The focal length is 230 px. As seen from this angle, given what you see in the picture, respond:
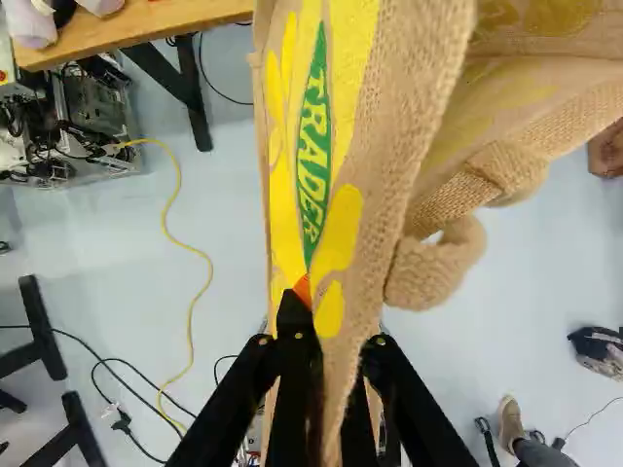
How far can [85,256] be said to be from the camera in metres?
1.146

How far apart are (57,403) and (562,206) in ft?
9.382

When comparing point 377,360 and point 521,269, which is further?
point 521,269

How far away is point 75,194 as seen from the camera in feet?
3.642

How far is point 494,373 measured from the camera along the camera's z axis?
1.233 m

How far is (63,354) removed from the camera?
120.0 centimetres

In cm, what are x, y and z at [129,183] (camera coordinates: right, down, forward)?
(-90.3, -28.5, 110.9)

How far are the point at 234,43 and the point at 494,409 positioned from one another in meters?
2.283

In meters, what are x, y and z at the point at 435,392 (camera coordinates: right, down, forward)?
(0.630, 0.809, 1.250)

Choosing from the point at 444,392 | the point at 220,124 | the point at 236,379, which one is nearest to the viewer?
the point at 236,379

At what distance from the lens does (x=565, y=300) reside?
46.90 inches

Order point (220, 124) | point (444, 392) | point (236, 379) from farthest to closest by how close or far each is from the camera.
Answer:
point (444, 392) → point (220, 124) → point (236, 379)

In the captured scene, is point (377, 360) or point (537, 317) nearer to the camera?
point (377, 360)

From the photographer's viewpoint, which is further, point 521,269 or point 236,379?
point 521,269

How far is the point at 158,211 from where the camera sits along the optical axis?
1.128 m

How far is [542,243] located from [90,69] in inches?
82.58

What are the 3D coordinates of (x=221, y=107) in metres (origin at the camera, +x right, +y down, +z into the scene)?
(-0.453, -0.630, 1.081)

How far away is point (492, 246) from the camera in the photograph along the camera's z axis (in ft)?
3.750

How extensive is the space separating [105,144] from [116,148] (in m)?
0.053

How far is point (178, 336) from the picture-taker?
1.201 meters

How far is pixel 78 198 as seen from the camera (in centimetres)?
111.3

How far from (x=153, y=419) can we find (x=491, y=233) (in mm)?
2025

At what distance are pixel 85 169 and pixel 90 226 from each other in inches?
10.58
